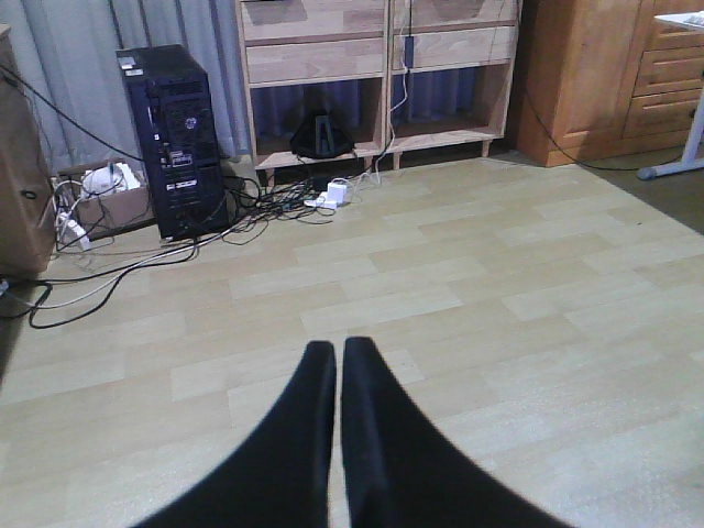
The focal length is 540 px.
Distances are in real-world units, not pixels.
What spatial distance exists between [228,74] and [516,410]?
190.1cm

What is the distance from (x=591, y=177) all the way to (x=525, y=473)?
1.61m

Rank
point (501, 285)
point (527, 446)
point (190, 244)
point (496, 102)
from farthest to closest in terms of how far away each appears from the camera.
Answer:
point (496, 102), point (190, 244), point (501, 285), point (527, 446)

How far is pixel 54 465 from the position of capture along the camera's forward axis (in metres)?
1.17

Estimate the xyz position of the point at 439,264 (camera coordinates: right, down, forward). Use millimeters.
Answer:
(330, 74, 1801)

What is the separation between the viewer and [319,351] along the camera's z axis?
0.11 meters

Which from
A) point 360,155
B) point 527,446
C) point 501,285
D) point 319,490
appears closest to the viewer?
point 319,490

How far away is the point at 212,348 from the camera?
57.96 inches

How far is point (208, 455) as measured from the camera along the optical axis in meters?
1.17

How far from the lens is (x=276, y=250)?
6.251 ft

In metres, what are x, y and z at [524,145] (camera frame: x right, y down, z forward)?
(0.879, -0.461, 2.606)

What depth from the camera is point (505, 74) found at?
242.5 cm

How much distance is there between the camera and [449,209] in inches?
84.54

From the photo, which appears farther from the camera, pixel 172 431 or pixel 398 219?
pixel 398 219

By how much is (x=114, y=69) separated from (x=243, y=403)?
65.37 inches

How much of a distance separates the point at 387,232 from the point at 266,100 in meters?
0.95

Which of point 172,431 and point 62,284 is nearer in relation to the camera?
point 172,431

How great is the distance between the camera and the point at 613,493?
1070 millimetres

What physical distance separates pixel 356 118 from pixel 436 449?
266.4cm

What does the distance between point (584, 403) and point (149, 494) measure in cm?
97.2

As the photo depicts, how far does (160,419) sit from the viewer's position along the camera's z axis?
126.3cm

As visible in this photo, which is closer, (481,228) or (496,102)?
(481,228)

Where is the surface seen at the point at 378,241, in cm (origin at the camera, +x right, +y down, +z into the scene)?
(14.0, -0.3, 194.3)
